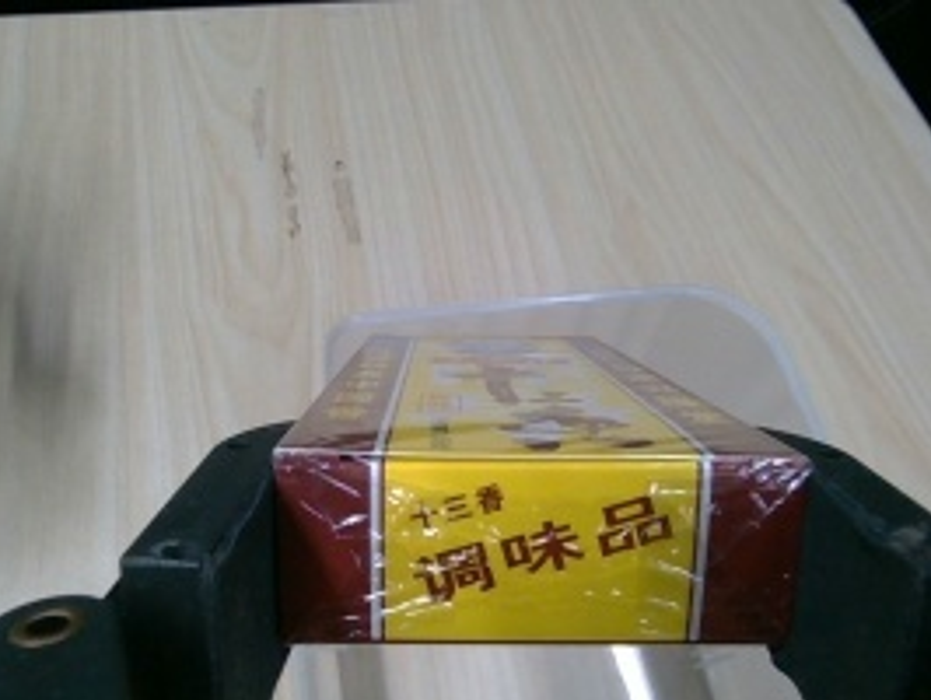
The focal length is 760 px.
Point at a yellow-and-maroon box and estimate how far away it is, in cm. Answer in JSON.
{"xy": [526, 498], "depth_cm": 7.8}
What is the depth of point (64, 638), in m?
0.062
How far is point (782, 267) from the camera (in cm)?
35.1
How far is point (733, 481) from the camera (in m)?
0.078
